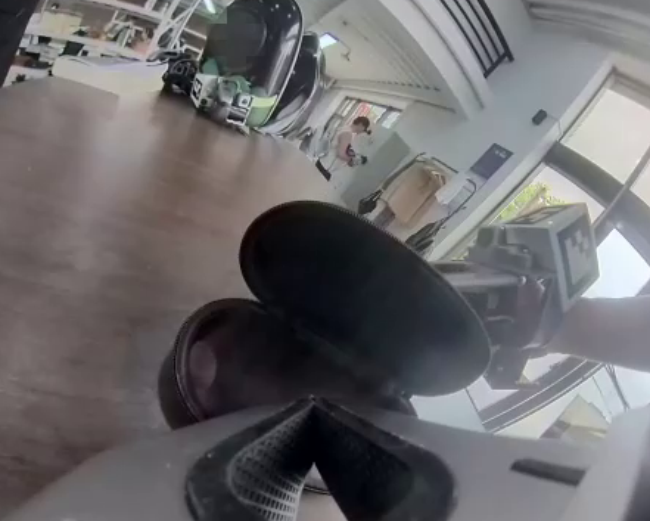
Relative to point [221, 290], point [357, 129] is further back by 2.77m.
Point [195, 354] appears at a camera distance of 0.11m.
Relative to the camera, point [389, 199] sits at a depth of 2.70m.
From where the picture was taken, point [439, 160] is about 2.49m away.
